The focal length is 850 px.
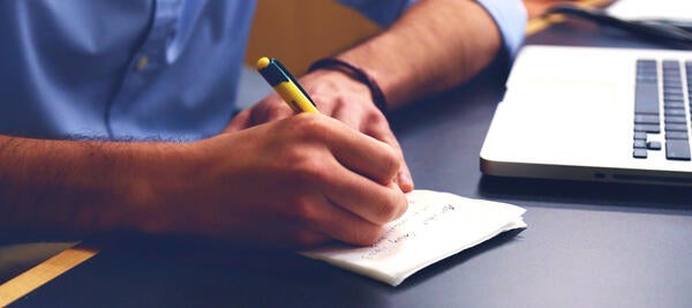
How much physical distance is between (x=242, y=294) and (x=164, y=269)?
0.21 ft

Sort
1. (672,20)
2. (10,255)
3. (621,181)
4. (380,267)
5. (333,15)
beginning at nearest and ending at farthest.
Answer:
1. (380,267)
2. (621,181)
3. (10,255)
4. (672,20)
5. (333,15)

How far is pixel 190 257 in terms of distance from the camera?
546 millimetres

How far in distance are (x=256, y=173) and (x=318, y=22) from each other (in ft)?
5.24

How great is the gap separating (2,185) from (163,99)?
1.28ft

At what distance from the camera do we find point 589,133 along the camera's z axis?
0.68m

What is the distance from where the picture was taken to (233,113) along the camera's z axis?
1.09m

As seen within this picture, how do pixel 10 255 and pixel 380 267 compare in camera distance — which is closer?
pixel 380 267

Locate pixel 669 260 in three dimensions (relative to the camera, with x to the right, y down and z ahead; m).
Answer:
(0.20, 0.07, 0.53)

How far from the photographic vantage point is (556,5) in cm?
121

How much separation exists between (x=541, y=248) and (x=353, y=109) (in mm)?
239

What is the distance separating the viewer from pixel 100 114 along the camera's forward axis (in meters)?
0.89

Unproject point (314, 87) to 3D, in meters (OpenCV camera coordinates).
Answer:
(-0.03, -0.06, 0.79)

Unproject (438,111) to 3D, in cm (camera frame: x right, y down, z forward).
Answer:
(9, -4, 85)

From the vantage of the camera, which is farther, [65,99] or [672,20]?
[672,20]

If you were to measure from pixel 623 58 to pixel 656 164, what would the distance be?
0.32m

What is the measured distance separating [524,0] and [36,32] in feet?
2.90

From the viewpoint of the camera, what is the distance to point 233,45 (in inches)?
41.7

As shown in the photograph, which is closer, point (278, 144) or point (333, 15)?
point (278, 144)

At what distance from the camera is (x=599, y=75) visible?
84 centimetres

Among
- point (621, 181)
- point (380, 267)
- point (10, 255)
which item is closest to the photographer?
point (380, 267)

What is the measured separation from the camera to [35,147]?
0.60 meters

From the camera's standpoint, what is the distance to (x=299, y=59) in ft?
7.04
